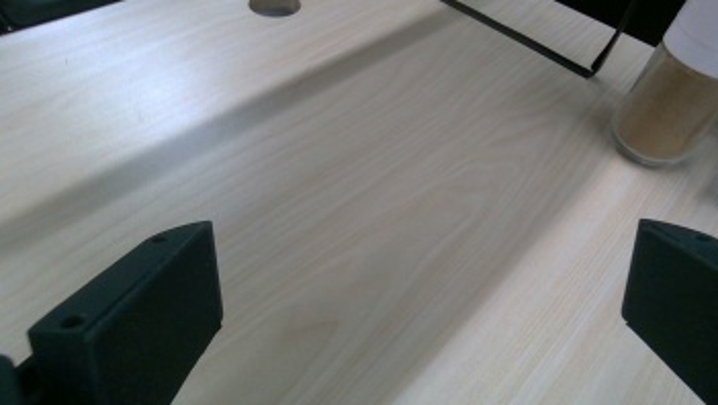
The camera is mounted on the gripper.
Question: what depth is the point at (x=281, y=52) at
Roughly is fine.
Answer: 34 centimeters, roughly.

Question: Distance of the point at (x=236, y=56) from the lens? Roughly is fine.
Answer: Depth: 34 centimeters.

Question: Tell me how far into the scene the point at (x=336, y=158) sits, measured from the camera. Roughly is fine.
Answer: Looks like 27 centimeters.

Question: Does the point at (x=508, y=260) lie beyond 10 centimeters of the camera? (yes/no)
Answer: Yes.

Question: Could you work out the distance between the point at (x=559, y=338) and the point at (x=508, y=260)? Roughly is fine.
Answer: About 5 centimeters apart.

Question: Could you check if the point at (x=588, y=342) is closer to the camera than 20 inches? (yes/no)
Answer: Yes.

